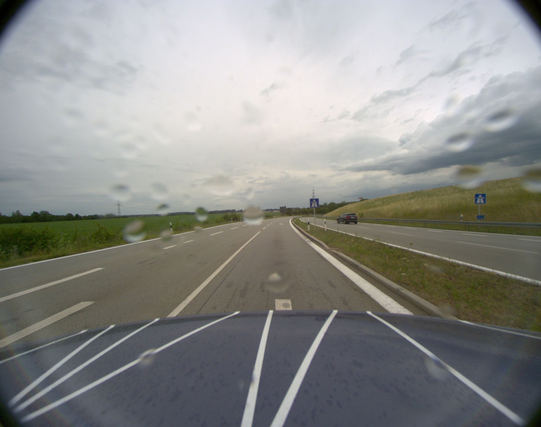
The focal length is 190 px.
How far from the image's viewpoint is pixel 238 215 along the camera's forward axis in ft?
150

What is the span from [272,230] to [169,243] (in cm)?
948

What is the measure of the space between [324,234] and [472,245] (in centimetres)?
789

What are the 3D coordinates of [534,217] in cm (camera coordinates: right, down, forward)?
(2084, 17, 1508)

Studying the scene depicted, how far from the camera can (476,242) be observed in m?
9.85

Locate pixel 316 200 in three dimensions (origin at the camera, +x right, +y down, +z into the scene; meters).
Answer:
(4.02, -1.39, 17.03)

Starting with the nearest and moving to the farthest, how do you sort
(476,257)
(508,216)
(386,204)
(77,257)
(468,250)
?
(476,257) → (468,250) → (77,257) → (508,216) → (386,204)

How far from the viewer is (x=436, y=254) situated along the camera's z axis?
23.4 ft

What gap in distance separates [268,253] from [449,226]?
20.9 metres

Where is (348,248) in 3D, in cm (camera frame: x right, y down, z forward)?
(336, 145, 835)

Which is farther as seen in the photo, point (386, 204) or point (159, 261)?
point (386, 204)

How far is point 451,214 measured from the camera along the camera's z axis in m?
22.9

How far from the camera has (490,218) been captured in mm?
17771

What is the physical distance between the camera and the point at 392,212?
32.1m

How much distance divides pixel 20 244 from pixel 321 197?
19.0 m

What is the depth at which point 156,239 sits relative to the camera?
1417cm

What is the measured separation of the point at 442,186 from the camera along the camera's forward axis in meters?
44.2

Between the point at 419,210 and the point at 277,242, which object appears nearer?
the point at 277,242

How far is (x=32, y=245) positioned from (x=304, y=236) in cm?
1524

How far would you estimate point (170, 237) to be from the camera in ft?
50.0

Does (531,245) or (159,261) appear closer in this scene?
(159,261)

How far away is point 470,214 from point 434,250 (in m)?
19.4

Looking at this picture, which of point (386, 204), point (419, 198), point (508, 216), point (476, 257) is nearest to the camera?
point (476, 257)
